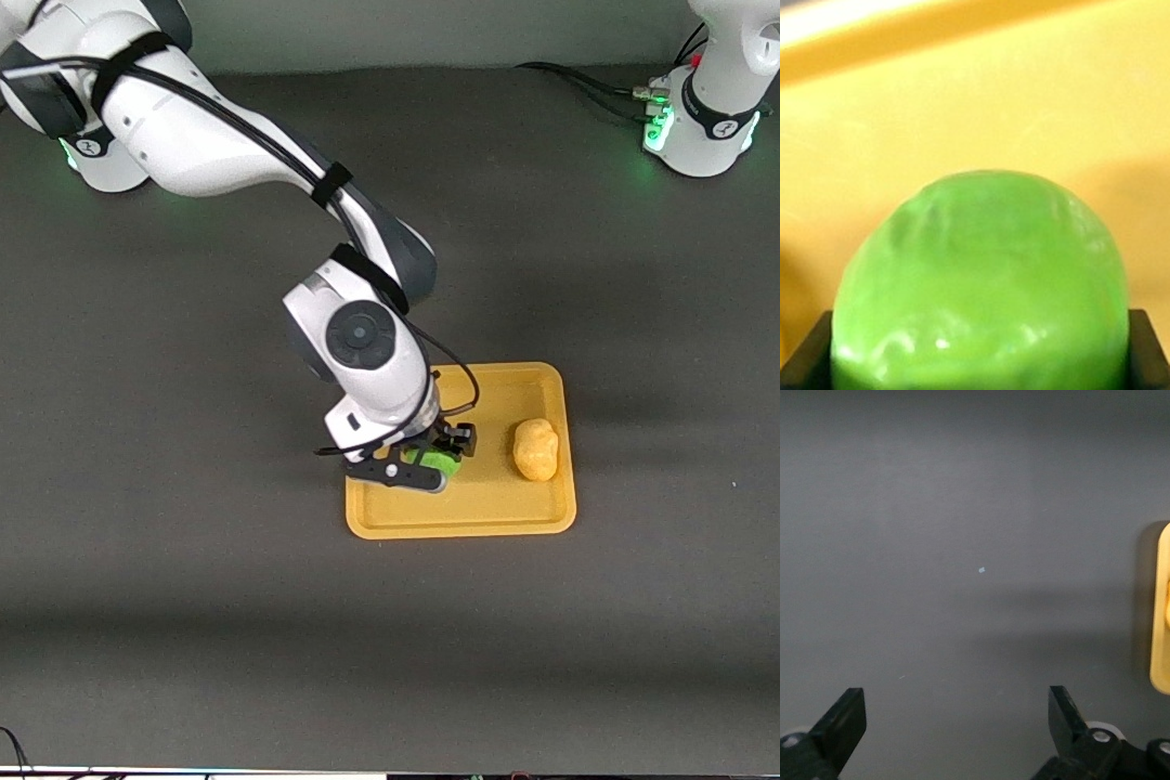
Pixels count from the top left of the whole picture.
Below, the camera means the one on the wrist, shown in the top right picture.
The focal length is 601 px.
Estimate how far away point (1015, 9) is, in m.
0.222
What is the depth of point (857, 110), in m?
0.245
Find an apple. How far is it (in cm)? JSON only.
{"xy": [977, 333], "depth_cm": 11.6}
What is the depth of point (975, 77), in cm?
23.4
